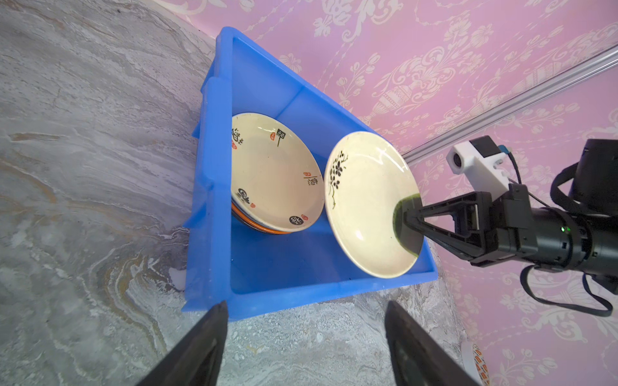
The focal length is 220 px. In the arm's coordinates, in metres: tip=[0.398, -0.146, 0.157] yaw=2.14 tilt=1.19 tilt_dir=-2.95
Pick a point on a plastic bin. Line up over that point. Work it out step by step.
Plastic bin: pixel (267, 272)
Where the gripper would land: (247, 321)
Gap right in the picture ≈ 0.069 m
Gap up in the picture ≈ 0.052 m
Picture right, in the arm's axes = (cos(yaw), sin(yaw)) = (cos(2.14), sin(2.14)) = (-0.539, 0.842)
Picture up, in the arm's axes = (-sin(yaw), cos(yaw)) = (-0.842, -0.539)
Move = gap right × picture right + gap up × picture up = 0.069 × (-0.539, 0.842) + 0.052 × (-0.842, -0.539) = (-0.081, 0.030) m
Goal = tip + move = (0.398, -0.146) + (-0.081, 0.030) = (0.317, -0.116) m
Length of the move = √((-0.081)² + 0.030²) = 0.086 m
Lined up to begin with (within 0.02 m)? 0.086 ≥ 0.02, so no
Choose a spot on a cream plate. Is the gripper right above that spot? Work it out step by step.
Cream plate: pixel (370, 180)
Where the gripper would land: (247, 321)
Gap right in the picture ≈ 0.132 m
Gap up in the picture ≈ 0.143 m
Picture right, in the arm's axes = (cos(yaw), sin(yaw)) = (cos(2.14), sin(2.14)) = (-0.539, 0.842)
Picture up, in the arm's axes = (-sin(yaw), cos(yaw)) = (-0.842, -0.539)
Move = gap right × picture right + gap up × picture up = 0.132 × (-0.539, 0.842) + 0.143 × (-0.842, -0.539) = (-0.192, 0.034) m
Goal = tip + move = (0.398, -0.146) + (-0.192, 0.034) = (0.206, -0.112) m
Length of the move = √((-0.192)² + 0.034²) = 0.195 m
Lined up (within 0.02 m)? 0.195 ≥ 0.02, so no
